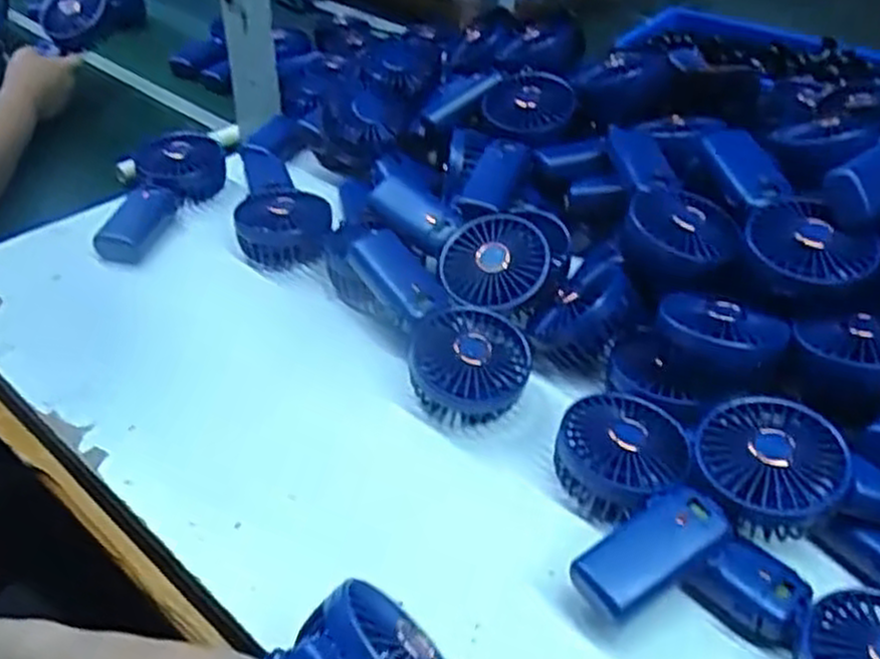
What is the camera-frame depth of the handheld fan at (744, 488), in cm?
46.5
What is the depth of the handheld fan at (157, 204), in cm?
76.8
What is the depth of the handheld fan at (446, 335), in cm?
60.3
